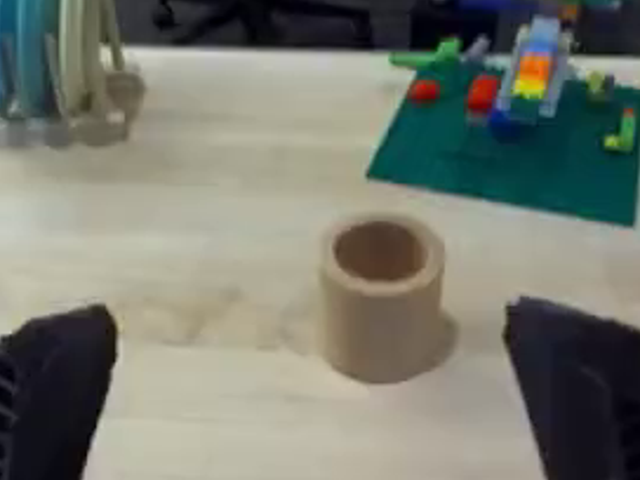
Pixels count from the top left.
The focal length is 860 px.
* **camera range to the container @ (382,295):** 371 mm
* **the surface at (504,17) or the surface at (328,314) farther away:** The surface at (504,17)
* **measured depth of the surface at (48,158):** 554 mm
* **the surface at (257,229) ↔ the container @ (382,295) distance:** 143 mm
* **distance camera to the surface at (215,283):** 461 mm
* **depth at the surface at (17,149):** 564 mm
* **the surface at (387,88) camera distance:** 621 mm
